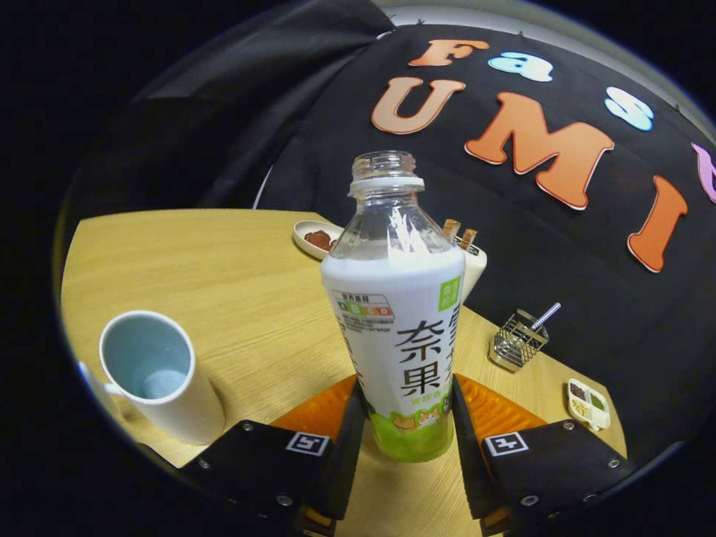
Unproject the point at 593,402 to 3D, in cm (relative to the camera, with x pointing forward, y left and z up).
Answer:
(22.6, -43.1, -30.3)

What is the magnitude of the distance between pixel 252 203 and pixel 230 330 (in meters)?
0.87

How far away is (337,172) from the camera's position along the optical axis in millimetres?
731

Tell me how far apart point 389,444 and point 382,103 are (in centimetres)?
88.4

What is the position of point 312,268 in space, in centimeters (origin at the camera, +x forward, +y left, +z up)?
(42.9, 8.1, 0.1)

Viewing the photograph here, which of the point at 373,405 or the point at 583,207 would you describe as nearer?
the point at 373,405

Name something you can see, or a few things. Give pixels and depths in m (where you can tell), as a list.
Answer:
- wooden table (225, 268): 0.339 m
- wire basket (518, 339)
- orange ribbed coaster (494, 410): 0.081 m
- white cup (158, 377)
- little divided tray (588, 403): 0.223 m
- white holder (471, 265)

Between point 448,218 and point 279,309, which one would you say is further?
point 448,218

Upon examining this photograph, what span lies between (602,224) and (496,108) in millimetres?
425

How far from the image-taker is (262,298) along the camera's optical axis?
309 mm

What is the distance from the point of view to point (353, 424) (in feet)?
0.30

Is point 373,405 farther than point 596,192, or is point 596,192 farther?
point 596,192

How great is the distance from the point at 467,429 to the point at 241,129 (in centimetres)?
103.0

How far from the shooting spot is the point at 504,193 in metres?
0.45

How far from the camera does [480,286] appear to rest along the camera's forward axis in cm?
50.8

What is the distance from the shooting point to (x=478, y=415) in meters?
0.08

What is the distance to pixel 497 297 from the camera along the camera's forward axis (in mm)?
485

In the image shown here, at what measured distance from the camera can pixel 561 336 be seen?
1.306 feet
